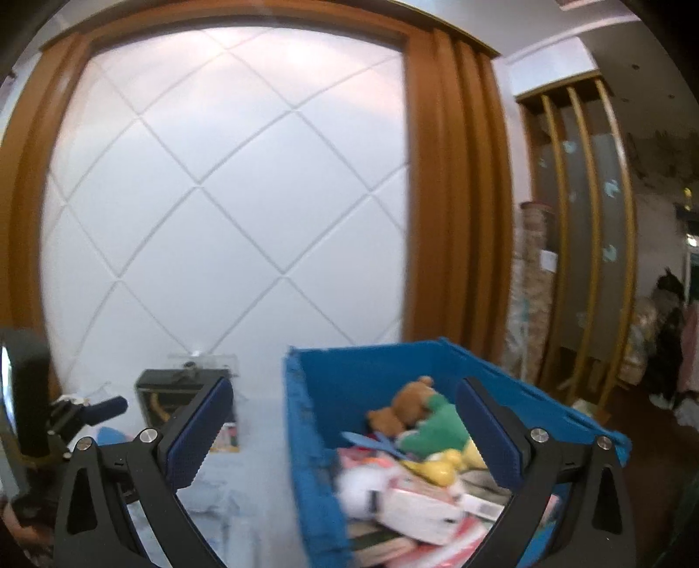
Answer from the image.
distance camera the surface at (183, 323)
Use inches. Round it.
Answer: Approx. 30 inches
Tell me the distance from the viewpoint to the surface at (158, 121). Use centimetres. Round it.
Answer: Approx. 61 centimetres
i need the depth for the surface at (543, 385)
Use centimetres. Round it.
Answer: Approx. 114 centimetres
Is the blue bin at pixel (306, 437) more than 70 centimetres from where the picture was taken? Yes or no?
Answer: No
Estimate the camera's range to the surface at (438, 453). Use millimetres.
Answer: Approx. 372 millimetres
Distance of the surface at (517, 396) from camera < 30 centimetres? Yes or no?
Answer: No
